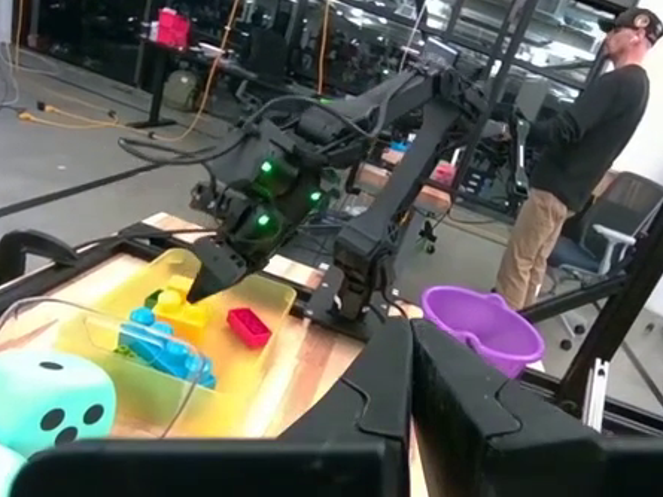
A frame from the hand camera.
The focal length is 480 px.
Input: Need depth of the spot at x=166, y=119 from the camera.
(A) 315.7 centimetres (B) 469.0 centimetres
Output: B
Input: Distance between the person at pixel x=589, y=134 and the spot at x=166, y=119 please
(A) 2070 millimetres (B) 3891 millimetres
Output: B
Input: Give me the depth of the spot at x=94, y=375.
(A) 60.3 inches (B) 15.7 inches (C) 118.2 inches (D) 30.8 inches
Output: B
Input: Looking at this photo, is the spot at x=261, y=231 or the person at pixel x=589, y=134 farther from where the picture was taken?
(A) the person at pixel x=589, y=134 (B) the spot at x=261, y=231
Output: A
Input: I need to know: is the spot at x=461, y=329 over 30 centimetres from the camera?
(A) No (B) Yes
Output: B
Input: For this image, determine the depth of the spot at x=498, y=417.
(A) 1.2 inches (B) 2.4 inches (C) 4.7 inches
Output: B
